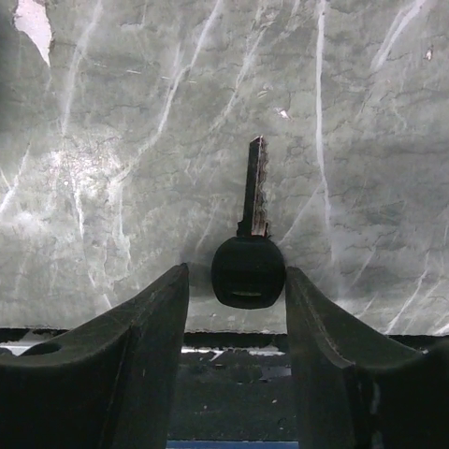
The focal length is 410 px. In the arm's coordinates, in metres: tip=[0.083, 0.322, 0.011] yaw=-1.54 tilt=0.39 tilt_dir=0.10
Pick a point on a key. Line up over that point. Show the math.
Key: pixel (249, 272)
Where the gripper would land: (235, 273)
Gap right in the picture ≈ 0.005 m
Gap up in the picture ≈ 0.001 m
Picture right, in the arm's axes = (cos(yaw), sin(yaw)) = (cos(-1.54), sin(-1.54)) = (0.031, -1.000)
Picture up, in the arm's axes = (-sin(yaw), cos(yaw)) = (1.000, 0.031)
Move = gap right * picture right + gap up * picture up = 0.005 * (0.031, -1.000) + 0.001 * (1.000, 0.031) = (0.001, -0.005) m
Target = tip + move = (0.083, 0.322) + (0.001, -0.005) = (0.084, 0.317) m
Length of the move = sqrt(0.001^2 + (-0.005)^2) = 0.005 m
Lined up to begin with (within 0.02 m)? 0.005 < 0.02, so yes
